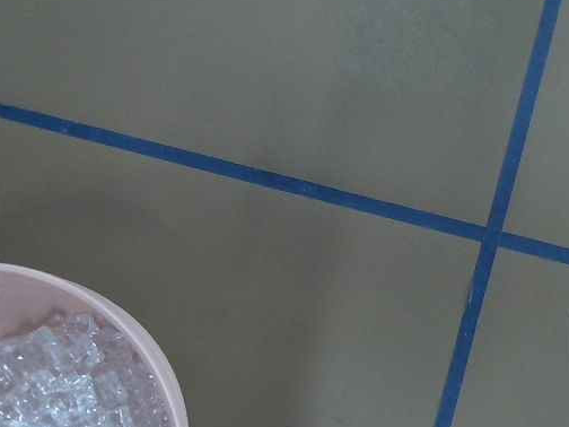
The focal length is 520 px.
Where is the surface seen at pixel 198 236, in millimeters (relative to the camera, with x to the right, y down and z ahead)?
(-57, 15, 346)

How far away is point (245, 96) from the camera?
13.77 inches

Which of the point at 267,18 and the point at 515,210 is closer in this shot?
the point at 515,210

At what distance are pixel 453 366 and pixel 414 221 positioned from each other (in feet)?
0.313

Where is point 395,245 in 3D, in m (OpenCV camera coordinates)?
(0.072, 0.021, 0.334)

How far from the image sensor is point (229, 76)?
0.352 meters

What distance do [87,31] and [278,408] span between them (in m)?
0.282

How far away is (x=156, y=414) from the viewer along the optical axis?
0.305 meters

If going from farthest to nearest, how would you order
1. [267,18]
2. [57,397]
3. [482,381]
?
1. [267,18]
2. [482,381]
3. [57,397]

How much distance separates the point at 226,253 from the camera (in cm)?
34.4

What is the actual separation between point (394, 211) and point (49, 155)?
0.234 metres

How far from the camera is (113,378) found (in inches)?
12.00

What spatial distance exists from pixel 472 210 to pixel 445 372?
0.105 meters

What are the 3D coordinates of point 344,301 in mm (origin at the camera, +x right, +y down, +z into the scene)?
(39, 57, 335)

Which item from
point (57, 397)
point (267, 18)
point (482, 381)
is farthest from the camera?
point (267, 18)

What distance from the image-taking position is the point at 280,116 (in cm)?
34.7

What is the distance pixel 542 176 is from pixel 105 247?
288mm

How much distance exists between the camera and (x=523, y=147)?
33.1 centimetres

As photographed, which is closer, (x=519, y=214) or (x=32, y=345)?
(x=32, y=345)

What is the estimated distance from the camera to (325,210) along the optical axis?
1.115 ft

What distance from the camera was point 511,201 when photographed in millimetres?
329

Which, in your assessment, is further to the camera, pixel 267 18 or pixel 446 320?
pixel 267 18

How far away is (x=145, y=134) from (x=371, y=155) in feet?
0.496
